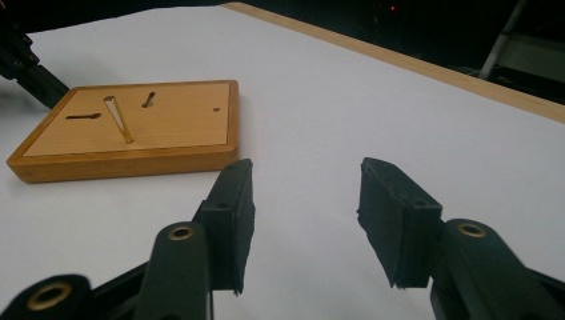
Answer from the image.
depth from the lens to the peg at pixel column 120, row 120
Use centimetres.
21.9 cm
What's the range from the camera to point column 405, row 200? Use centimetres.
7.2 cm
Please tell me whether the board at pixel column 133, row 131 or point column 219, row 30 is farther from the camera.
point column 219, row 30
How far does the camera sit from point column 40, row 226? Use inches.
7.7 in
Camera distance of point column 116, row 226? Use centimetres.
19.7 cm
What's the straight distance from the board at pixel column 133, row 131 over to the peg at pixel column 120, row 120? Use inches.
0.9 in
